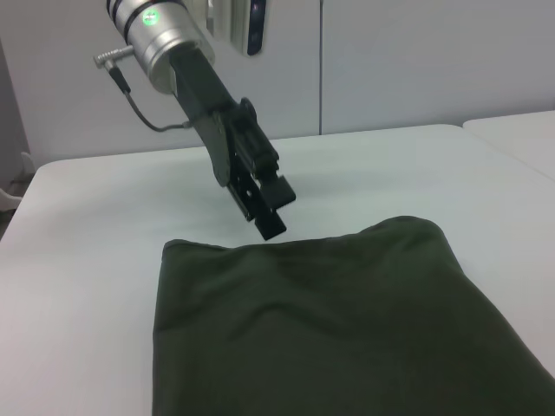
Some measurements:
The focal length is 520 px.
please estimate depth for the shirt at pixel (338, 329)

14.8 inches

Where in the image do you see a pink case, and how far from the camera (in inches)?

Can't see any pink case

